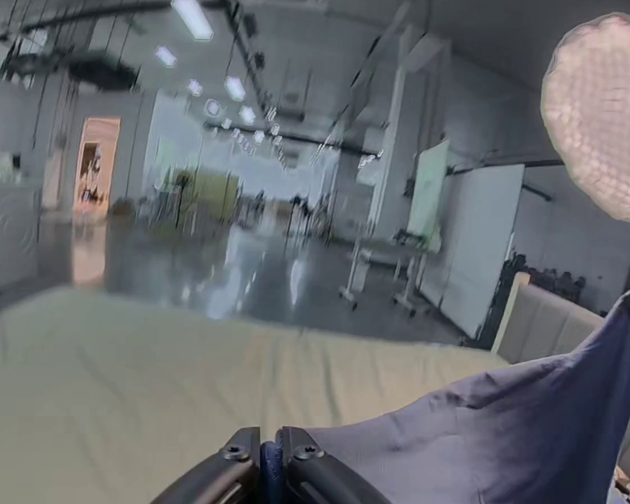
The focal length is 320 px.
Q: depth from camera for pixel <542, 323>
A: 109 centimeters
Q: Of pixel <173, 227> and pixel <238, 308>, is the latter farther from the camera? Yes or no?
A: no
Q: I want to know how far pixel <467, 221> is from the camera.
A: 361 centimeters
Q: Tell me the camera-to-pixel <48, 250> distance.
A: 306 centimeters
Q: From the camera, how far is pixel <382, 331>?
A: 285 centimeters
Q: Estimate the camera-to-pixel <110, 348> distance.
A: 73 centimeters
